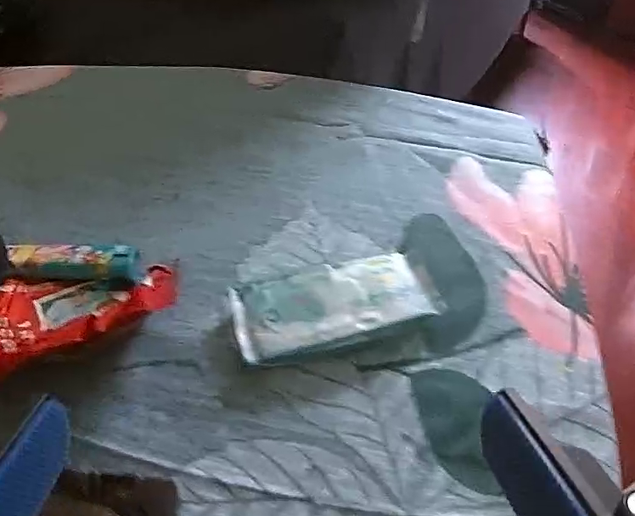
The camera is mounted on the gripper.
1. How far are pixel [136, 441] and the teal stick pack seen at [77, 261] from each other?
Roughly 87 mm
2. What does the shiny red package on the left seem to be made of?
Thin, glossy plastic
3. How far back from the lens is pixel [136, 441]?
Roughly 187 mm
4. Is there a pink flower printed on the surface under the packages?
Yes, a pink flower is printed on the right side.
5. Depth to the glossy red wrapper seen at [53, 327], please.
Roughly 191 mm
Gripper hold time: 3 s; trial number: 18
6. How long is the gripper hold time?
The gripper hold time is 3 s.
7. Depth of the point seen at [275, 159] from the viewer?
Roughly 322 mm
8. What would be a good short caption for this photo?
Small packages on a floral cover
